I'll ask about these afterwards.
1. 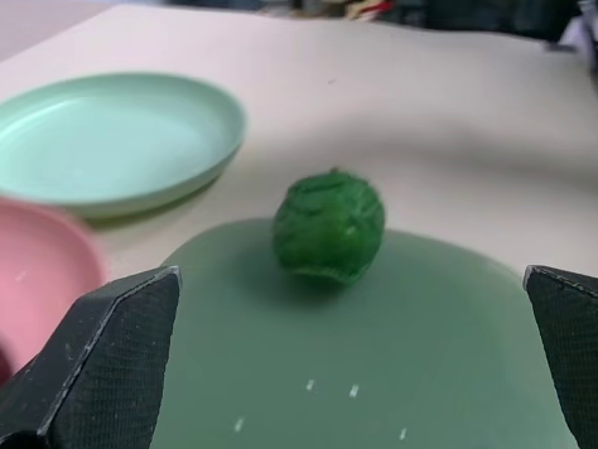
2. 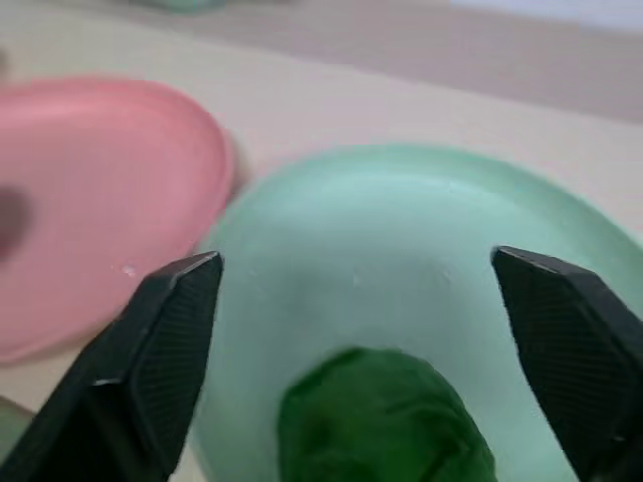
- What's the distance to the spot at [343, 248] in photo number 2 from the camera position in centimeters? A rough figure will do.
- about 19cm
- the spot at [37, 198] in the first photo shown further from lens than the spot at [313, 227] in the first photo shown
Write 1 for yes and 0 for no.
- 1
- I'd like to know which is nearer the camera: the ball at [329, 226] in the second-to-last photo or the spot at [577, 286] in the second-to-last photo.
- the spot at [577, 286] in the second-to-last photo
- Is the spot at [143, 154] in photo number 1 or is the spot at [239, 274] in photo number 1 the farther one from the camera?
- the spot at [143, 154] in photo number 1
